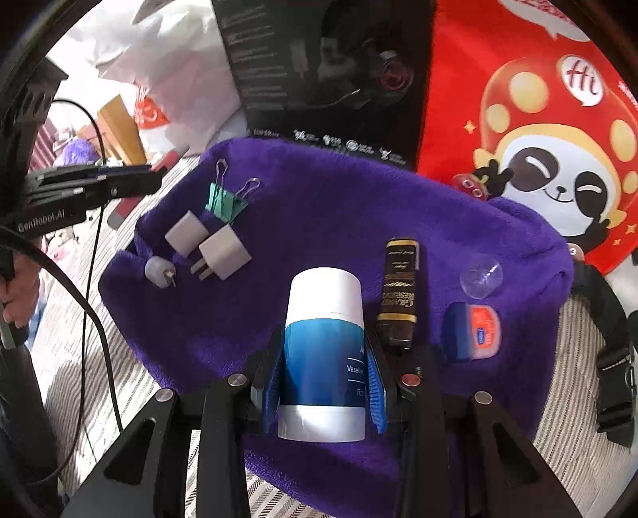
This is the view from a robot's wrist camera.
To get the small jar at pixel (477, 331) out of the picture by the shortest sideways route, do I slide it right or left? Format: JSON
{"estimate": "right"}

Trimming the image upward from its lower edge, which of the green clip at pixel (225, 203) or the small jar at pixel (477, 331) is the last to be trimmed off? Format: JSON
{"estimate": "the green clip"}

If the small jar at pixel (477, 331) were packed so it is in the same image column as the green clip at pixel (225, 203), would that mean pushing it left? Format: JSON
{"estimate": "yes"}

